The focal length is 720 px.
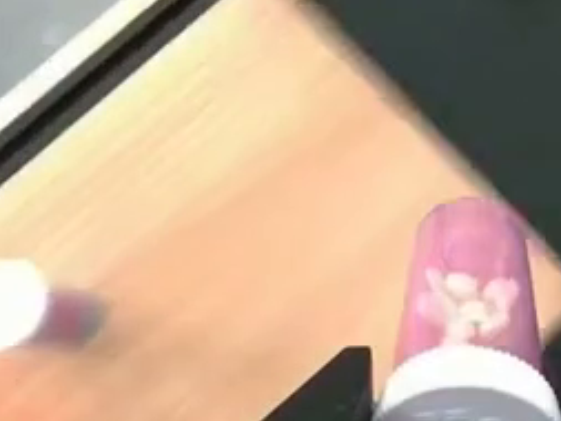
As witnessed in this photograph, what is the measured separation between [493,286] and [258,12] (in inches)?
8.93

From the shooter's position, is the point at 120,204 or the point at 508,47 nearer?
the point at 120,204

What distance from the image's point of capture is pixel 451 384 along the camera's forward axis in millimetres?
82

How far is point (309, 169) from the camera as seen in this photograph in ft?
0.98

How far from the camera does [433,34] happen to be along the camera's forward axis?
0.35 m

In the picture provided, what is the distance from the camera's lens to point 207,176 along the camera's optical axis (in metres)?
0.30

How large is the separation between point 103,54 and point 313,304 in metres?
0.15

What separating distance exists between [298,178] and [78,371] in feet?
0.38

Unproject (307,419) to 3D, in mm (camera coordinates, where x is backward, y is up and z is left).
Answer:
(-79, -23, -3)

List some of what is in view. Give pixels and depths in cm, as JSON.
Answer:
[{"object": "white cap", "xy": [471, 411], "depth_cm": 8.2}]

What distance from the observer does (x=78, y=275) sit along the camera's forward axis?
29.8 cm

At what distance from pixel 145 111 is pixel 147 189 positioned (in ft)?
0.11

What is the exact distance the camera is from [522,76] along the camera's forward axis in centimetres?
34.3

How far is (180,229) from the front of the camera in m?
0.30

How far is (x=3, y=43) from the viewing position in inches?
51.31

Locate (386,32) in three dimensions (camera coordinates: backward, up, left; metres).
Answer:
(-0.354, 0.087, -0.053)

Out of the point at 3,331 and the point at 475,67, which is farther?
the point at 475,67

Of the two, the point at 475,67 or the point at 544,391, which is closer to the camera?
the point at 544,391
